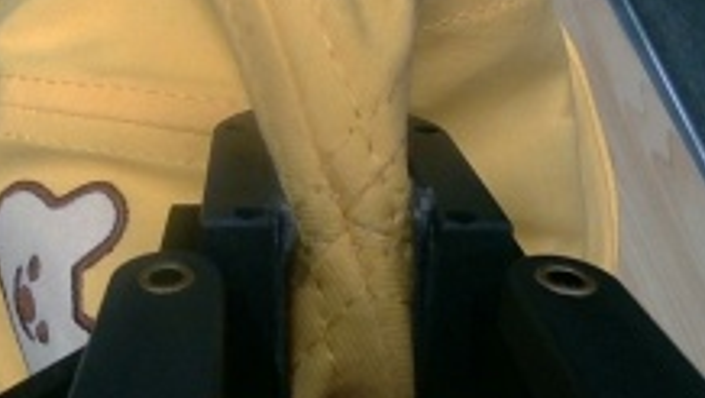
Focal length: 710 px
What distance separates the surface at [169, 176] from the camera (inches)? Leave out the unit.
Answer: 4.7
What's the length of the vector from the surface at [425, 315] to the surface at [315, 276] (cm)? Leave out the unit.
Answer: 1.4
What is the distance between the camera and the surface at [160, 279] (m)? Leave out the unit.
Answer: 0.073
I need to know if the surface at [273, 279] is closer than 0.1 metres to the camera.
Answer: yes
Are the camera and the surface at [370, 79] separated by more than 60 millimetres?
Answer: yes
